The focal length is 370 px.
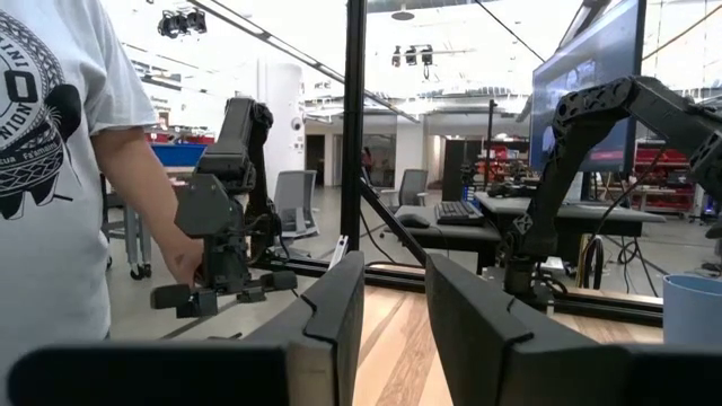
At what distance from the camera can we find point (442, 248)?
1.128 m

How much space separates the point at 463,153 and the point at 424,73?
4.240 feet

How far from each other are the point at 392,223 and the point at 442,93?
4.601m

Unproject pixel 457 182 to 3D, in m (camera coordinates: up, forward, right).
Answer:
(0.280, 4.463, 1.170)

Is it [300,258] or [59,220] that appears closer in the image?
[59,220]

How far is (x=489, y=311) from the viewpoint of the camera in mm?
69

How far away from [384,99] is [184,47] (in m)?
2.553

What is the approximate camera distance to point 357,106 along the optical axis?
78.5 cm

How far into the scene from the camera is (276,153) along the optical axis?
3.619 metres

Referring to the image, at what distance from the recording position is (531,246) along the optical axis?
680mm

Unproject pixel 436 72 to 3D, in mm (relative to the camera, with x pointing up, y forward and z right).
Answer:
(1784, 4939, 1010)

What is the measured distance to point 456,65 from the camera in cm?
489.7

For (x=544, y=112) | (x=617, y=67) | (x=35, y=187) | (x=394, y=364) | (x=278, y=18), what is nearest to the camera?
(x=35, y=187)

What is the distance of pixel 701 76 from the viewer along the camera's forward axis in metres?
4.052

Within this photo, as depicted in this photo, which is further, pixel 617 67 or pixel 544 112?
pixel 544 112

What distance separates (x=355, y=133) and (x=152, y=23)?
4.556m

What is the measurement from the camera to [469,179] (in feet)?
14.264

